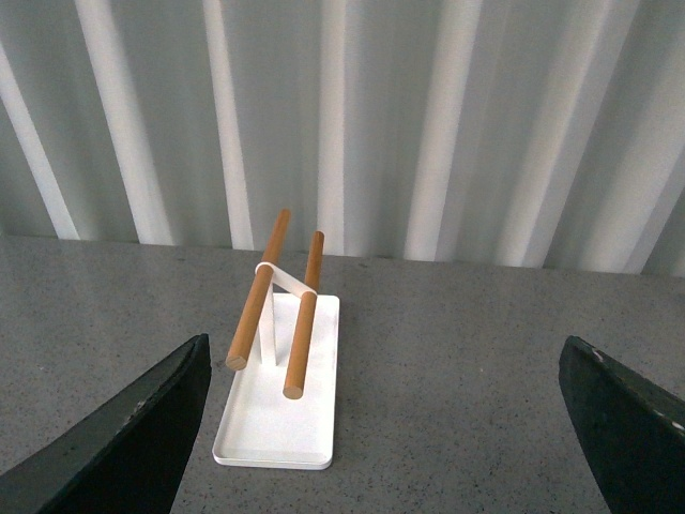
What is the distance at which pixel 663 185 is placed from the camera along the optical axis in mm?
595

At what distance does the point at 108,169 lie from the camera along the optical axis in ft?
2.199

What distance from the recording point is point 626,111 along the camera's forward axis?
586mm

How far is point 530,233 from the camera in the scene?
667mm

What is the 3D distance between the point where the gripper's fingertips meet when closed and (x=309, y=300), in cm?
30.6

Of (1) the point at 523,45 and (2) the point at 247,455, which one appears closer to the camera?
(2) the point at 247,455

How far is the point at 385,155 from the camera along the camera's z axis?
629 millimetres

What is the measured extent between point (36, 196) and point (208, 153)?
303 mm

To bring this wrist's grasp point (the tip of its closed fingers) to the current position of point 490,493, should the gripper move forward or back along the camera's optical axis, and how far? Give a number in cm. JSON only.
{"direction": "forward", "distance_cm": 26.3}

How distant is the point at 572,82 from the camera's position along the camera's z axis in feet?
1.787

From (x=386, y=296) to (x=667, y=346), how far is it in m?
0.363

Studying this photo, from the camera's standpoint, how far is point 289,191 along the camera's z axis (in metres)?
0.683

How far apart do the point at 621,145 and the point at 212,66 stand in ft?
1.900

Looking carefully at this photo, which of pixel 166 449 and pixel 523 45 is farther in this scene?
pixel 523 45

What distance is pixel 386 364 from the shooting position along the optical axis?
0.496 metres

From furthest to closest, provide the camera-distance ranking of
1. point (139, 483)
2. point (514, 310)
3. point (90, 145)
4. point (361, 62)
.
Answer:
1. point (90, 145)
2. point (514, 310)
3. point (361, 62)
4. point (139, 483)

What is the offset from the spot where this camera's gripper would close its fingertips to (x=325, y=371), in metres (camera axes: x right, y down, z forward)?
(-0.028, 0.099, 0.377)

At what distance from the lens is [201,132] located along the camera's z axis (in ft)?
2.077

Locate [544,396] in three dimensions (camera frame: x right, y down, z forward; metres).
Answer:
(0.219, 0.145, 0.461)

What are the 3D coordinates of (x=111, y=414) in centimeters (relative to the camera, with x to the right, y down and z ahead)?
(-3.9, 2.5, 7.1)

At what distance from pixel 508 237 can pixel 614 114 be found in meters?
0.225

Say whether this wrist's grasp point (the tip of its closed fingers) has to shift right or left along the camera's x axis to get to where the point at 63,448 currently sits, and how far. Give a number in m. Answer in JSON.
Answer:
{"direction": "left", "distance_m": 0.051}

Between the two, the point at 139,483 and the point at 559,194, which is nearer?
the point at 139,483

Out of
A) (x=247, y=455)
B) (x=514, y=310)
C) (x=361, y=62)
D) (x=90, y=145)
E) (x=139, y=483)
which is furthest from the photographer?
(x=90, y=145)

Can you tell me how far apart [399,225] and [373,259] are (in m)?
0.070

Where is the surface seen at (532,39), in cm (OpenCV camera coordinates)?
(24.1, -28.4, 53.7)

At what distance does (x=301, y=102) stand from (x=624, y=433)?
1.954ft
